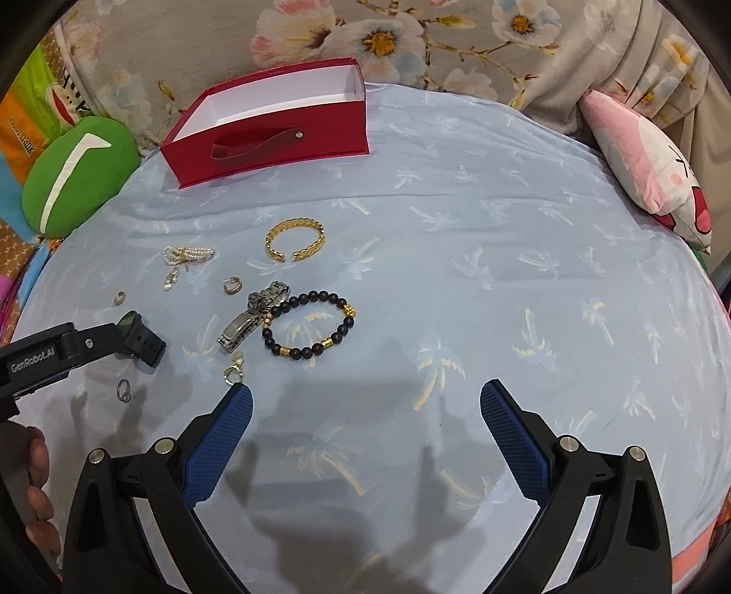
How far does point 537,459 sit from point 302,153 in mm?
436

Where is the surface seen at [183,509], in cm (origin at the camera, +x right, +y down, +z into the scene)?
(-4.1, 4.5, 4.1)

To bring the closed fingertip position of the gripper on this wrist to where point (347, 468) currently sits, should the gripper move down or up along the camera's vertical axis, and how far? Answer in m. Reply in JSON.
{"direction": "down", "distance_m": 0.060}

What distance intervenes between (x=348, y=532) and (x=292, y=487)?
44 millimetres

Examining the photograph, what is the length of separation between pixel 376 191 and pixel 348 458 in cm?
27.9

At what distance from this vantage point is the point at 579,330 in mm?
198

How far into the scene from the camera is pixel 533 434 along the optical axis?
7.0 cm

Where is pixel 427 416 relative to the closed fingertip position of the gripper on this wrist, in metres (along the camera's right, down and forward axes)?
(0.037, 0.033, 0.039)

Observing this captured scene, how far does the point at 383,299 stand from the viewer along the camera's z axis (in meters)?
0.223

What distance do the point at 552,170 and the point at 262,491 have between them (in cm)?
57.0

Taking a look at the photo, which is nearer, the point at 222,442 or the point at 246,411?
the point at 222,442

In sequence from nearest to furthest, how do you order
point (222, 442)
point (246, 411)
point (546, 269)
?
point (222, 442) → point (246, 411) → point (546, 269)

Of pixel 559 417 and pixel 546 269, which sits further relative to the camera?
pixel 546 269

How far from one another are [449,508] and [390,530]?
0.121 ft

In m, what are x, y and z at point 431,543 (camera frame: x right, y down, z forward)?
(0.038, 0.138, 0.120)

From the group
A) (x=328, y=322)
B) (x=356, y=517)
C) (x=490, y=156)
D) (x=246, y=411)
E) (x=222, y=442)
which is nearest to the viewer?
(x=222, y=442)

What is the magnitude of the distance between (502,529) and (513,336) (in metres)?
0.143

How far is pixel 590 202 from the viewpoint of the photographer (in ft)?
1.067

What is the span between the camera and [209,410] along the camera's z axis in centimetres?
17.1

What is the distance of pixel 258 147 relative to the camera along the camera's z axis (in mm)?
322

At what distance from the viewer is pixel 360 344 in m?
0.200

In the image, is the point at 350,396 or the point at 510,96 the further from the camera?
the point at 510,96

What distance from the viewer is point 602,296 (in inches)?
8.59

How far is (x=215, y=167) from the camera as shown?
1.174 feet

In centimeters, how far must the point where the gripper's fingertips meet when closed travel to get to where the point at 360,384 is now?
5.6

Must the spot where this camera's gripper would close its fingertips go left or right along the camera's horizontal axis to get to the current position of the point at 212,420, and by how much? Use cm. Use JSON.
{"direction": "left", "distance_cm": 5.3}

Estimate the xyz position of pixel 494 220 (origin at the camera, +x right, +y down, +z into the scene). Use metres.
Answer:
(0.141, -0.097, 0.283)
